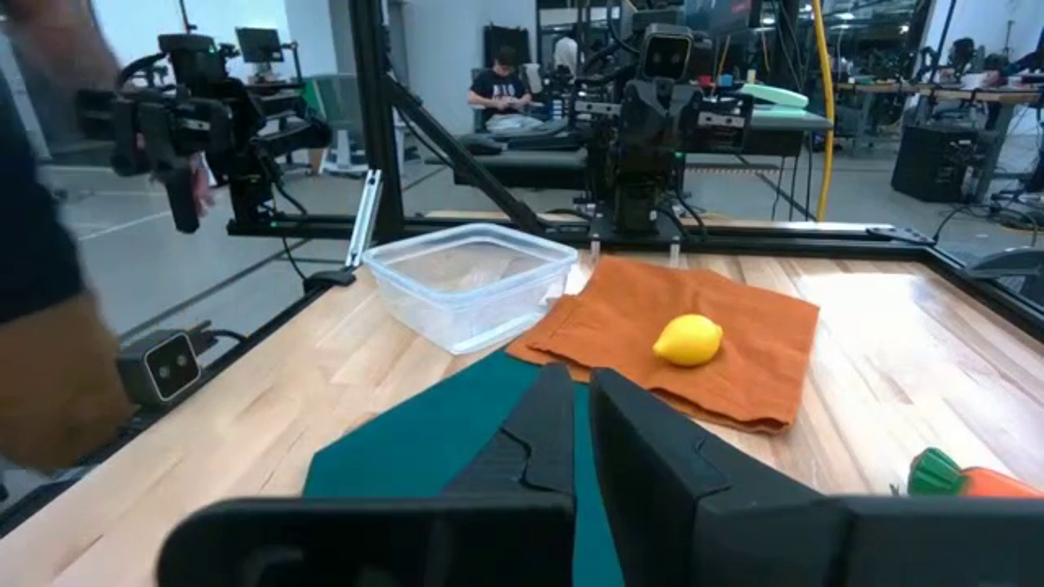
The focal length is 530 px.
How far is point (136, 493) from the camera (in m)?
0.330
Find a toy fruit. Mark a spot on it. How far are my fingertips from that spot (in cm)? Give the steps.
Where the fingertips would meet: pixel (569, 388), depth ≈ 10.9 cm
Toy fruit: pixel (687, 344), depth ≈ 43.6 cm
Forward = object depth - fingertip depth = 43.6 - 10.9 = 32.7 cm
Right of the fingertips ≈ 12.9 cm
Down from the fingertips ≈ 2.0 cm
Distance = √(forward² + right² + down²) = √(32.7² + 12.9² + 2.0²) = 35.2 cm
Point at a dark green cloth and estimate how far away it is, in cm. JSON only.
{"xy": [400, 457], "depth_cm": 35.1}
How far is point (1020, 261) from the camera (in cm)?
57.2
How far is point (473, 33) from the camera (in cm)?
432.1
